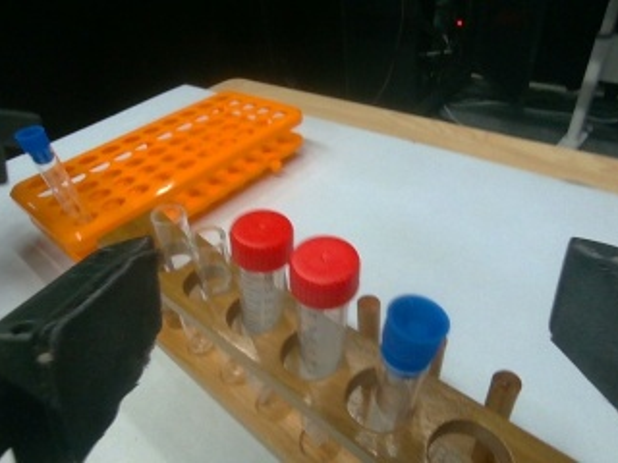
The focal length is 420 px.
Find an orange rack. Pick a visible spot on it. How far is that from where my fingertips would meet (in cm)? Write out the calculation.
Where the fingertips would meet: pixel (345, 255), depth ≈ 11.2 cm
Orange rack: pixel (199, 153), depth ≈ 36.6 cm
Ahead = object depth - fingertip depth = 36.6 - 11.2 = 25.4 cm
Right of the fingertips ≈ -10.7 cm
Down from the fingertips ≈ -7.4 cm
Distance = √(ahead² + right² + down²) = √(25.4² + (-10.7)² + (-7.4)²) = 28.5 cm
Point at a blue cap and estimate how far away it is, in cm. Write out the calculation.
Pixel: (416, 325)
Edge pixels: (394, 366), (427, 299)
Apparent size = √((427 - 394)² + (366 - 299)²) = 75 px
Real size ≈ 2.0 cm
Depth = focal length · real size / apparent size = 420 · 2.0 / 75 = 11.2 cm
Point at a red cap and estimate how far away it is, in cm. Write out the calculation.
Pixel: (325, 263)
Edge pixels: (324, 236), (324, 307)
Apparent size = 307 - 236 = 71 px
Real size ≈ 2.2 cm
Depth = focal length · real size / apparent size = 420 · 2.2 / 71 = 13.0 cm
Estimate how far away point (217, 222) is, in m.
0.362
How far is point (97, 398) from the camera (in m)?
0.067
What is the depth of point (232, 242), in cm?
13.4
